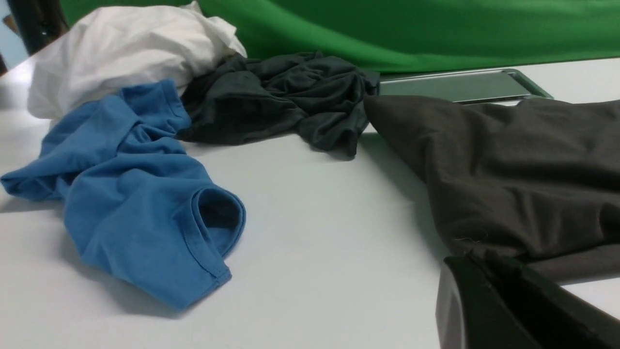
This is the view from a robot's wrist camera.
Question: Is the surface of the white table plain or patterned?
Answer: The surface of the white table is plain.

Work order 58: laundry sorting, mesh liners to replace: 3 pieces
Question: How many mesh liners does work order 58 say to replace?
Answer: Work order 58 says to replace 3 pieces.

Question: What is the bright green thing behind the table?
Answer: a green backdrop

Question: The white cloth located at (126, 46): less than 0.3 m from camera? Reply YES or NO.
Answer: NO

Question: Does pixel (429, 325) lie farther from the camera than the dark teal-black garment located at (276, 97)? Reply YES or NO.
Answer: NO

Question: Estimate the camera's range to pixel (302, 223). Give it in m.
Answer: 0.383

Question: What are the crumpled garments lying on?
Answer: a white table

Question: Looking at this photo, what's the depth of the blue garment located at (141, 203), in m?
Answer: 0.339

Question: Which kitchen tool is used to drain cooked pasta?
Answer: a colander

